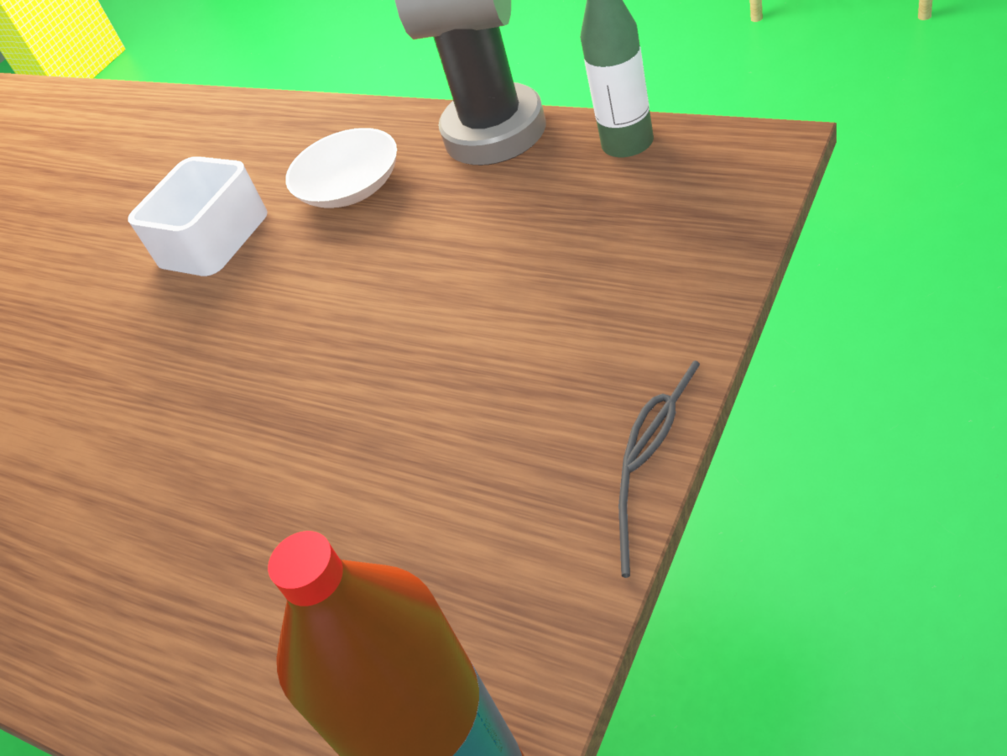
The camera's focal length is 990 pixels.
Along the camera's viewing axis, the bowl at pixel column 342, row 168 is 1221 millimeters out.
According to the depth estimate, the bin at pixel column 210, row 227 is 1120 millimeters from the camera.
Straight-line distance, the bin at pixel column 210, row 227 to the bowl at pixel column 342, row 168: 189 millimeters.
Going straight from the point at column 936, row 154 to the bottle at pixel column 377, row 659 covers 1815 millimeters.
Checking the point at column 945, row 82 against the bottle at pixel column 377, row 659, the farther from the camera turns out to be the point at column 945, row 82.
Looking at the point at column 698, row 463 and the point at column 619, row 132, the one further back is the point at column 619, row 132.
